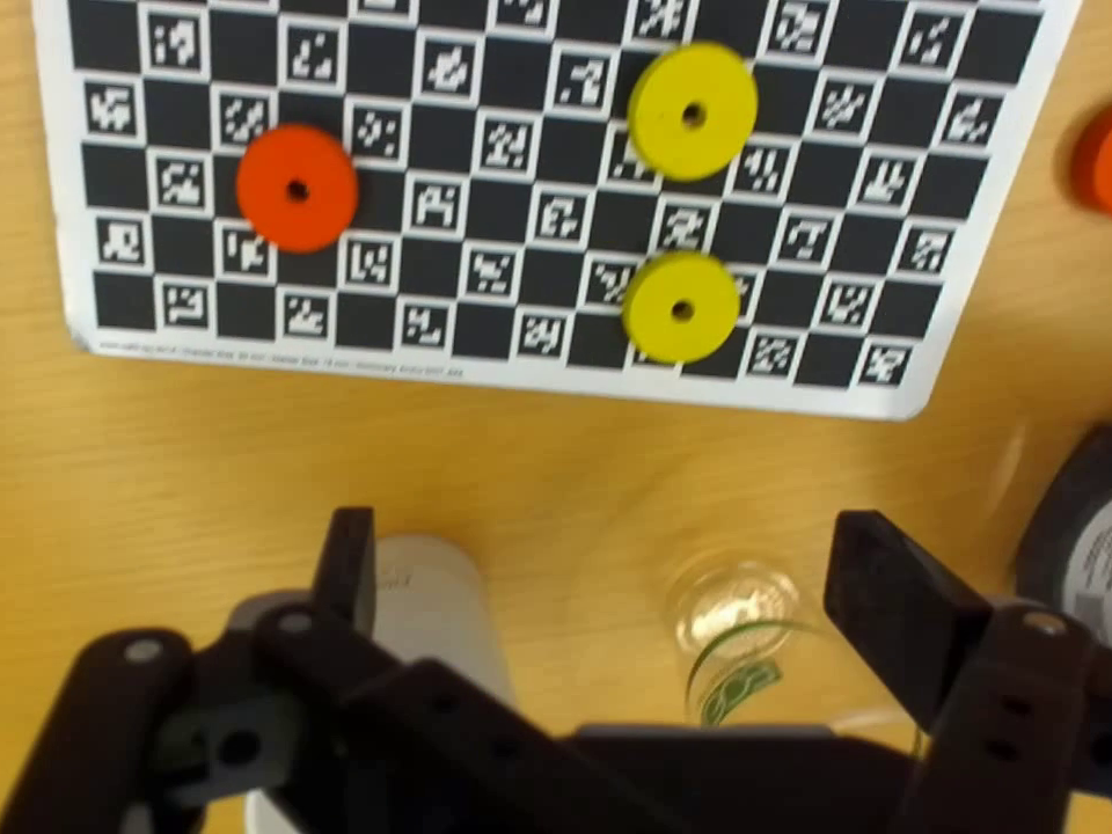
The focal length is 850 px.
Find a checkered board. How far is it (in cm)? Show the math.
Location: (469, 90)
Edges: (56, 209), (999, 209)
Size in pixels = 999 − 56 = 943 px
Real size ≈ 29.9 cm
Distance = focal length × real size / size in pixels = 850 × 29.9 / 943 = 27.0 cm
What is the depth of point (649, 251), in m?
0.276
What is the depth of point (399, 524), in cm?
32.6
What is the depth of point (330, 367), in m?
0.294
